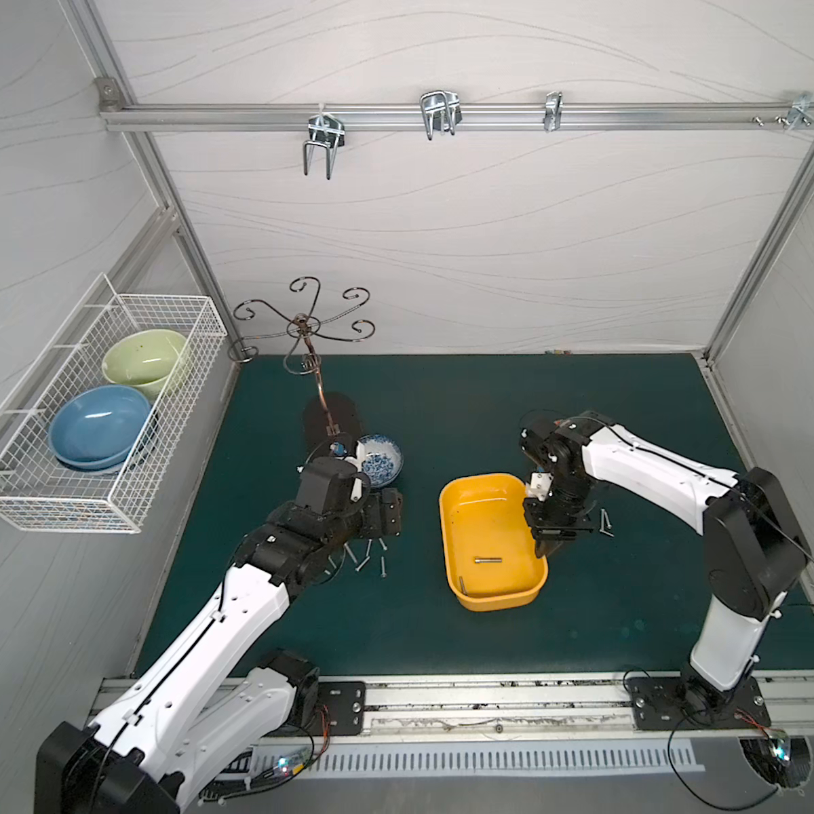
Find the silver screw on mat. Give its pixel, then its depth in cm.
(367, 554), 90.9 cm
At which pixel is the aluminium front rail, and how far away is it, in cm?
(468, 705), 76.7 cm
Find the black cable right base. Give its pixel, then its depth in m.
(631, 669), 0.763 m
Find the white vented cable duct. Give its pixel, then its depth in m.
(593, 757), 0.717 m
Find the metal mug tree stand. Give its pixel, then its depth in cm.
(305, 355), 92.8 cm
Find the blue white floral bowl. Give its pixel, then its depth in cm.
(382, 458), 102.8 cm
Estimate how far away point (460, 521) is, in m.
0.96
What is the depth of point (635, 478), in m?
0.58
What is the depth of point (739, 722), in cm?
73.9
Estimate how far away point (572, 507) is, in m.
0.74
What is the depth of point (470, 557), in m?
0.90
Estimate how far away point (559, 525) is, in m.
0.76
